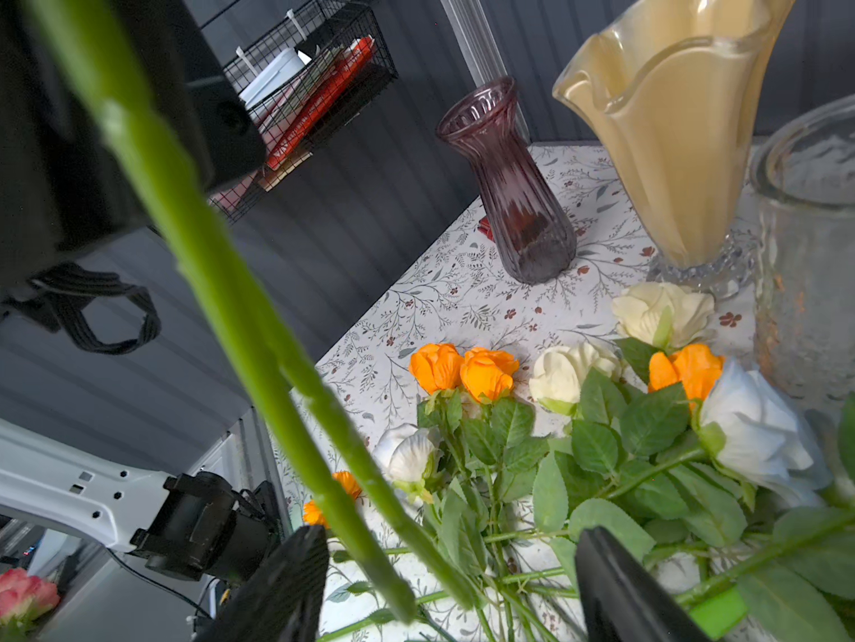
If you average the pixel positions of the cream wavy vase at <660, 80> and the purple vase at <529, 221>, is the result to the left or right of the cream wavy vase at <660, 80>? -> left
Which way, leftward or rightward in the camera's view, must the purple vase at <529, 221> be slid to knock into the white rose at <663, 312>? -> rightward
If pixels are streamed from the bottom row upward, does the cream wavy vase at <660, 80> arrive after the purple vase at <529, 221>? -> yes
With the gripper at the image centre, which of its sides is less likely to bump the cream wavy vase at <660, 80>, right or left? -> left
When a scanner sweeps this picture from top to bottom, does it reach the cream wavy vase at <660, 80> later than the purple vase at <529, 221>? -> no
